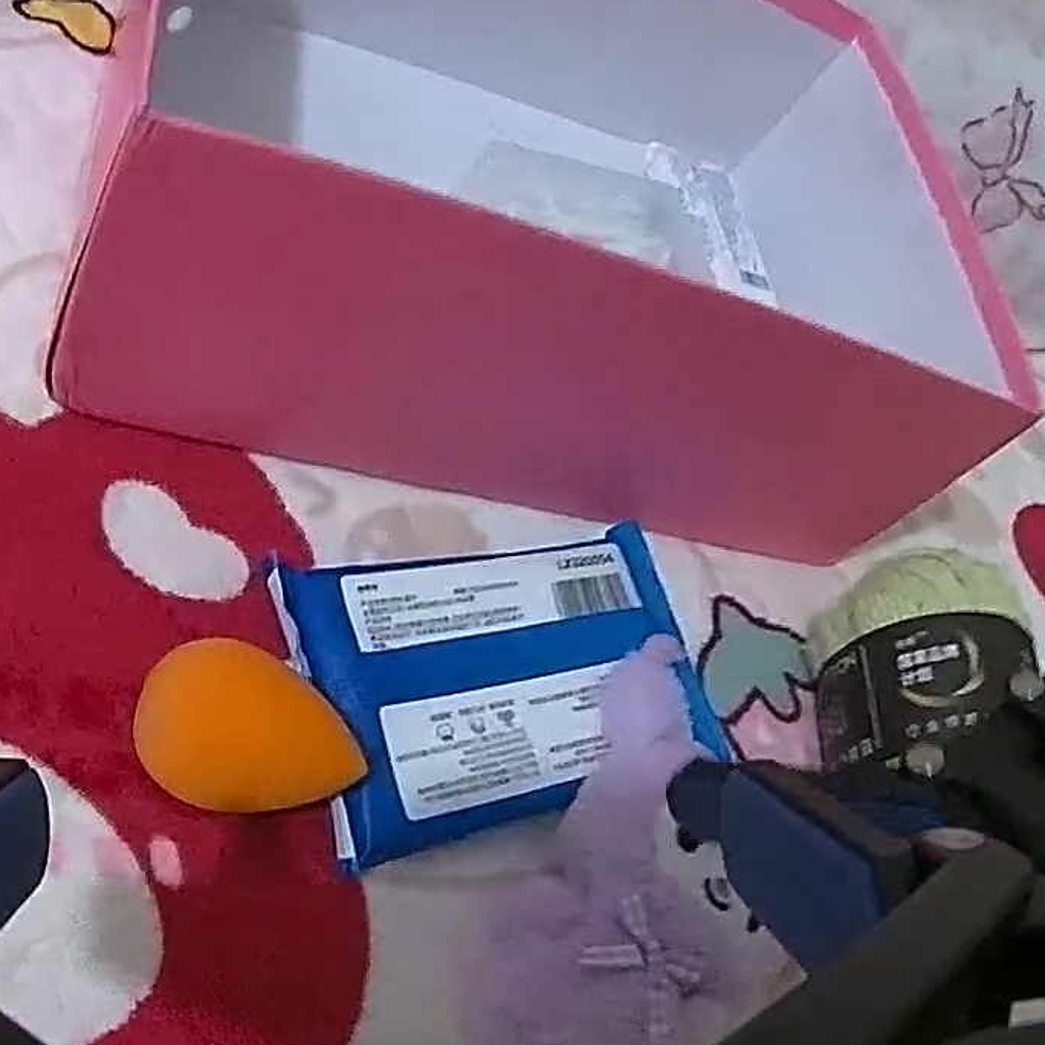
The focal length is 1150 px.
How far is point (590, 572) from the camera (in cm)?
33.8
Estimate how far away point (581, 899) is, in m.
0.279
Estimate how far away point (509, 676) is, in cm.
31.2
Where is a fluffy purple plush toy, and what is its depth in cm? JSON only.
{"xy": [610, 967], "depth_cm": 26.8}
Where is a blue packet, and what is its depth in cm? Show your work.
Position in the image: (466, 671)
Opposite edges: (461, 558), (527, 817)
Apparent size = √((527 - 461)² + (817 - 558)²) = 267 px
Real size ≈ 7.6 cm
Distance from the camera = focal length · real size / apparent size = 1150 · 7.6 / 267 = 32.7 cm
